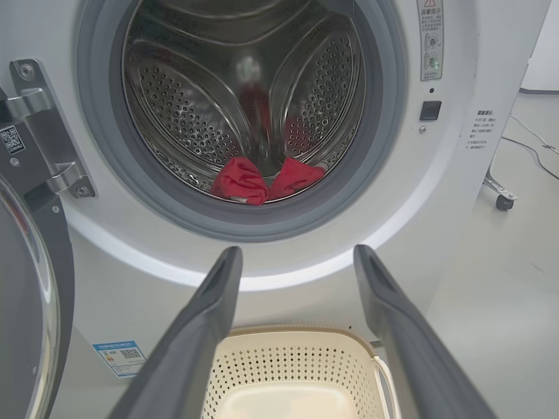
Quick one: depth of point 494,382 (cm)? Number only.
52.7
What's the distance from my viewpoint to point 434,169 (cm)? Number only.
33.5
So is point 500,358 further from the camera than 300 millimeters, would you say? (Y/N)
Y
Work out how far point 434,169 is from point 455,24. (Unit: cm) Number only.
15.0
